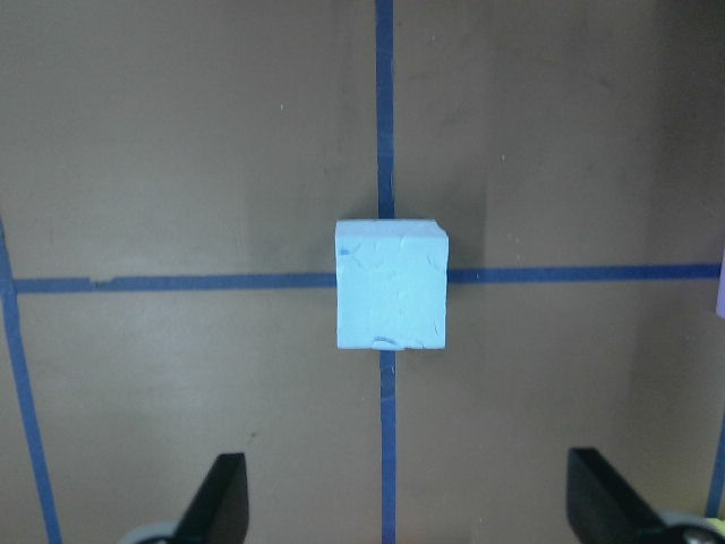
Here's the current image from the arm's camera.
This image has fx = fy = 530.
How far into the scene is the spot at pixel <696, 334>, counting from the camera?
about 34.6 cm
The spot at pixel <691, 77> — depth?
about 30.5 cm
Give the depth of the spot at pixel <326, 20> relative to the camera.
about 29.7 cm
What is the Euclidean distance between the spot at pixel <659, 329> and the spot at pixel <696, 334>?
about 2.5 cm
